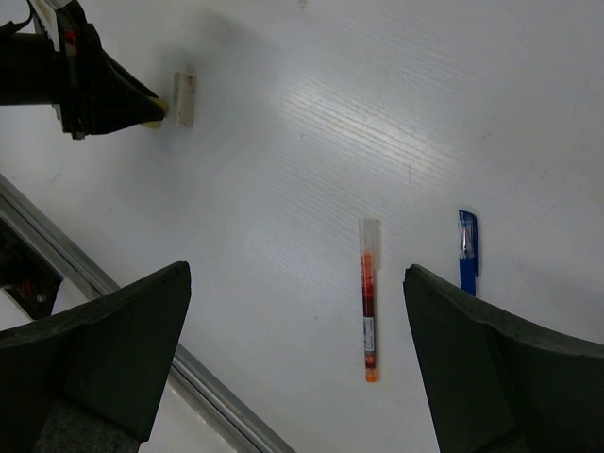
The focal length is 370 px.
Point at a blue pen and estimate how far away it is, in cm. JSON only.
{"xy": [468, 222], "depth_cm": 27.4}
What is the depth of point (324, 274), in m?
0.336
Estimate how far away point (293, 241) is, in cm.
34.7
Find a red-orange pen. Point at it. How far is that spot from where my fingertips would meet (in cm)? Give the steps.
Where the fingertips would meet: pixel (295, 271), depth ≈ 14.9 cm
Red-orange pen: pixel (368, 226), depth ≈ 31.2 cm
Forward = object depth - fingertip depth = 31.2 - 14.9 = 16.3 cm
Right of the fingertips ≈ 5.5 cm
Down from the fingertips ≈ -1.7 cm
Distance = sqrt(forward^2 + right^2 + down^2) = sqrt(16.3^2 + 5.5^2 + (-1.7)^2) = 17.3 cm
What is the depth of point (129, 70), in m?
0.432
